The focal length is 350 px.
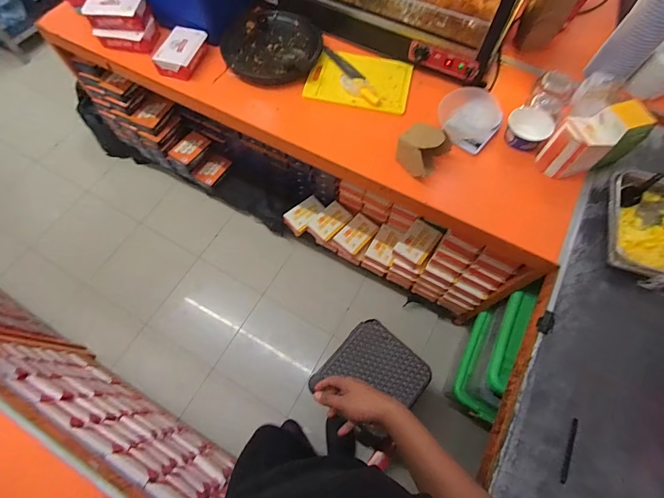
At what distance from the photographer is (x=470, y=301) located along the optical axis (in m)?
1.359

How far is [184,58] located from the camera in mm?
1183

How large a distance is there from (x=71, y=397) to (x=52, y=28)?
1350mm

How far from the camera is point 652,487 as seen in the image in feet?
2.681

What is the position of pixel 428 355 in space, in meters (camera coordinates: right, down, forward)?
(0.445, 0.495, 1.600)

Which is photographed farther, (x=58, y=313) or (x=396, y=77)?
(x=58, y=313)

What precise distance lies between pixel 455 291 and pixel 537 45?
0.915 metres

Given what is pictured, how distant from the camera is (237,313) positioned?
1705mm

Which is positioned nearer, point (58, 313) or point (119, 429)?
point (119, 429)

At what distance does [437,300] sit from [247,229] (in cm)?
100.0

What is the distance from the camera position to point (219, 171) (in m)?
1.747

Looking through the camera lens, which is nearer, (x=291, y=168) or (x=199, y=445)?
(x=199, y=445)

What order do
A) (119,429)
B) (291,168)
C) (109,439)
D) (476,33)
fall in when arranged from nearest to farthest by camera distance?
1. (109,439)
2. (119,429)
3. (476,33)
4. (291,168)

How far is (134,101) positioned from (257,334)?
1.192m

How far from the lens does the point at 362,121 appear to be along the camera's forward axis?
1168mm

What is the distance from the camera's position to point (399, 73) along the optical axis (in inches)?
47.74

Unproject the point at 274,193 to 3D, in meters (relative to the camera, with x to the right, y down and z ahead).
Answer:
(-0.279, -0.273, 1.683)

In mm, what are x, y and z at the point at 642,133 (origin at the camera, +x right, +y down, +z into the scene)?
(832, -310, 925)

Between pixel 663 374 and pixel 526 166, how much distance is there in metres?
0.690

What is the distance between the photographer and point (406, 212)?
56.35 inches

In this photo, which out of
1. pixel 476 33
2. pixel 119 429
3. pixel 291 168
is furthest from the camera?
pixel 291 168

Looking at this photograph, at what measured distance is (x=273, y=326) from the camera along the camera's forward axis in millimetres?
1722

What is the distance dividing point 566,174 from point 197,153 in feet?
4.882
